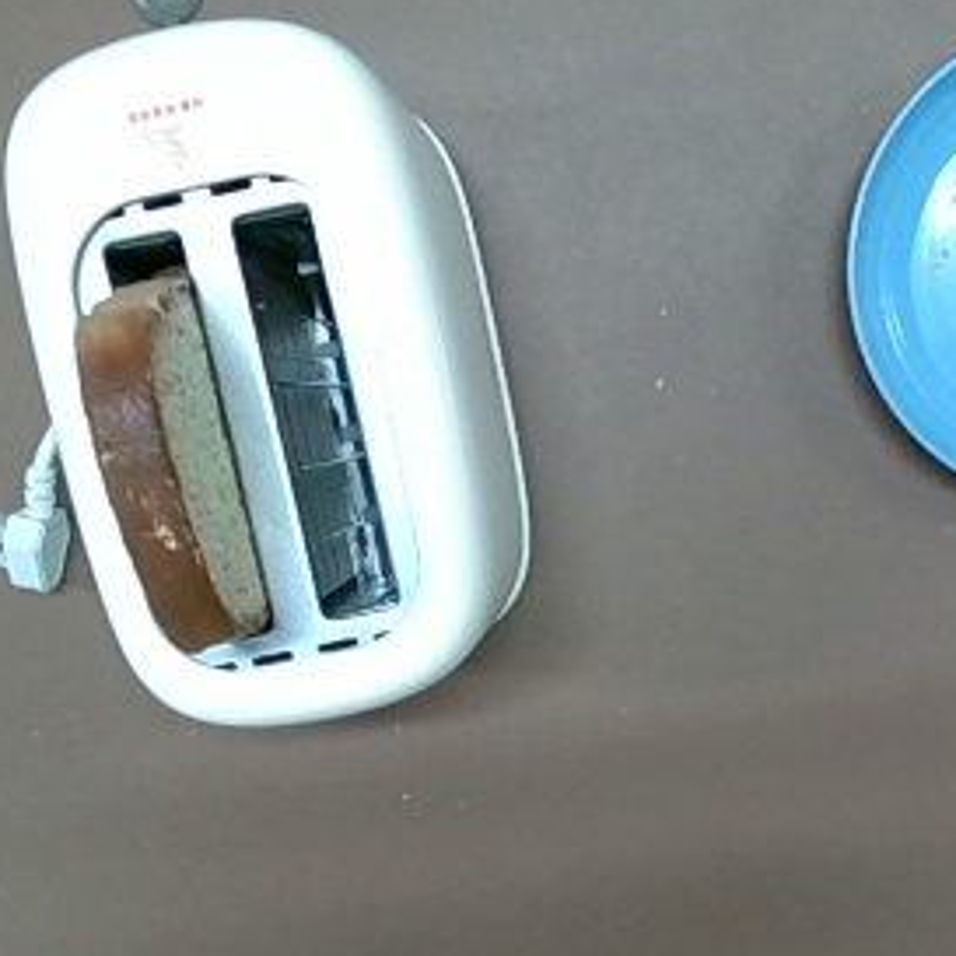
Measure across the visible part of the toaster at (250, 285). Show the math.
Actual span ≈ 21.8 cm
Opposite edges: (213, 22), (312, 719)
Span in the image = √((312 - 213)² + (719 - 22)²) = 704 px
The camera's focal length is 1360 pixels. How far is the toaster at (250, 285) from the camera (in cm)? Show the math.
Depth = focal length × actual span / span in the image = 1360 × 21.8 / 704 = 42.1 cm
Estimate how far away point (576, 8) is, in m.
0.56
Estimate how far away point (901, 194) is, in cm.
55.8
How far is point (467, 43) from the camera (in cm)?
56.2
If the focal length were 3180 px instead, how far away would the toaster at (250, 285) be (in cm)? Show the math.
Depth = focal length × actual span / span in the image = 3180 × 21.8 / 704 = 98.5 cm
